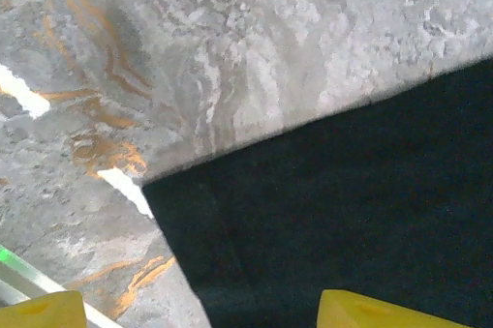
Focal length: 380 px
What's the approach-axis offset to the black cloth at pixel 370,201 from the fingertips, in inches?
Approximately 2.1 inches.

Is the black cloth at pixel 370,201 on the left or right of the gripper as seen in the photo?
Right.

